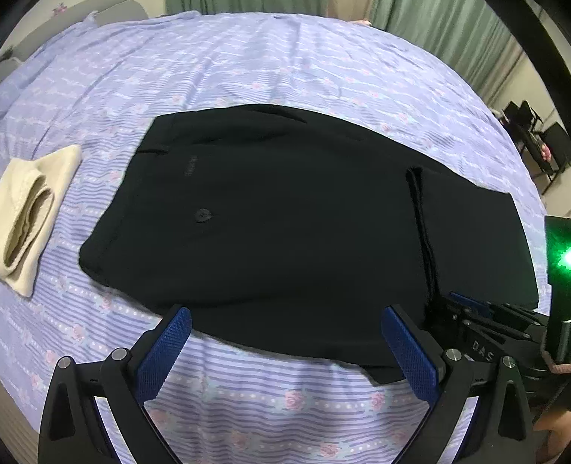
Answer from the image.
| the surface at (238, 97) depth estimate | 31 centimeters |
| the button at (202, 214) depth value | 21 centimeters |
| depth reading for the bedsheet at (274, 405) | 15 centimeters |
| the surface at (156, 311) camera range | 17 centimeters |
